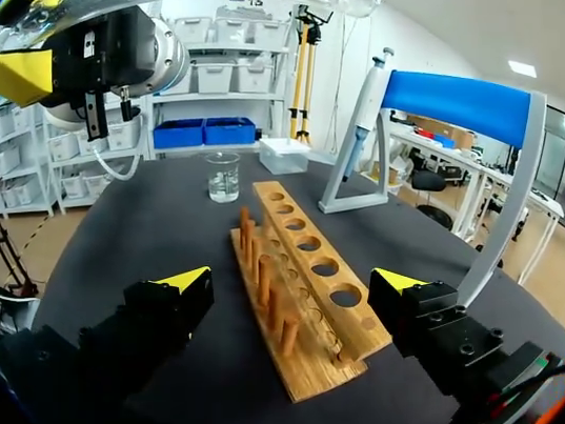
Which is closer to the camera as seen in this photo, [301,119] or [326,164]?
[326,164]

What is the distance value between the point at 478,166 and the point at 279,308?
5.767 feet

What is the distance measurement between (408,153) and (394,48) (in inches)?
62.82

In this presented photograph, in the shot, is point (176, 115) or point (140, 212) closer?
point (140, 212)

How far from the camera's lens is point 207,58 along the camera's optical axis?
159.3 cm

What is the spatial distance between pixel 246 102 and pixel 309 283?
7.599ft

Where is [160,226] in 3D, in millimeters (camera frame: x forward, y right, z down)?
(329, -202, 28)

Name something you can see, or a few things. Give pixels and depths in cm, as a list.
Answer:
- blue-topped stand (456, 105): 17.8 cm

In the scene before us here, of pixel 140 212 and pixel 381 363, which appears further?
pixel 140 212

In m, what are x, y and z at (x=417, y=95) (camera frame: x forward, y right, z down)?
(0.228, 0.182, -0.155)

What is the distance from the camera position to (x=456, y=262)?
273mm

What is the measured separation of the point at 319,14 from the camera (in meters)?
1.17

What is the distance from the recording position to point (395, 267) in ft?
0.90

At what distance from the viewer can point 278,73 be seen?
6.012 feet

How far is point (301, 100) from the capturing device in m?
2.10

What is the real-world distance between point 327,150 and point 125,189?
2.55 metres

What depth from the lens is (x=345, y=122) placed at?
2.57 meters

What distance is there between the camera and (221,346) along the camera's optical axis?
174 millimetres
